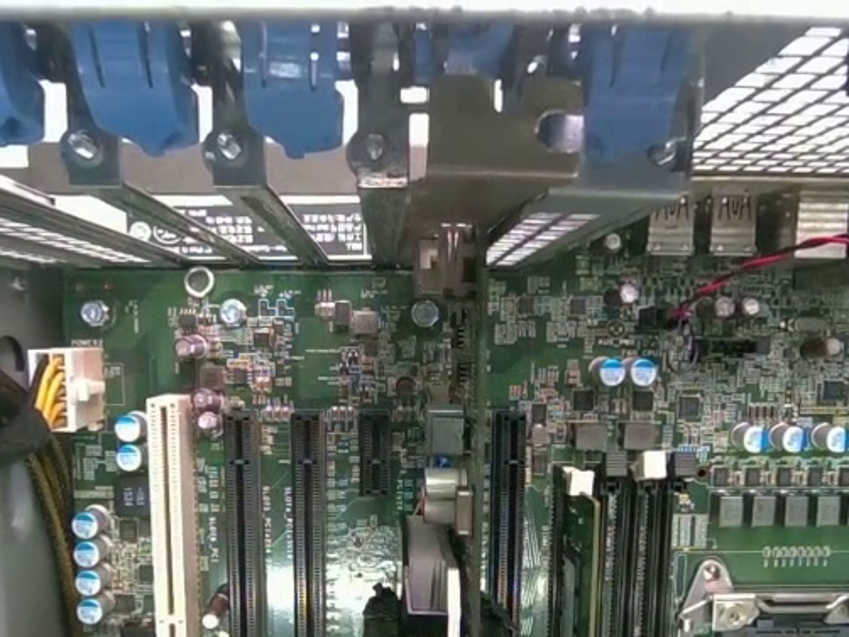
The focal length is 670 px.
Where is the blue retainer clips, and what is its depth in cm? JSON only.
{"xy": [141, 81], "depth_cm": 7.8}
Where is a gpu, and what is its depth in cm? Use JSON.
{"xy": [435, 588], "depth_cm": 13.1}
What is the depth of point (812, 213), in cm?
17.4
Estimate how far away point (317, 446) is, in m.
0.21
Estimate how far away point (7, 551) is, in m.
0.19
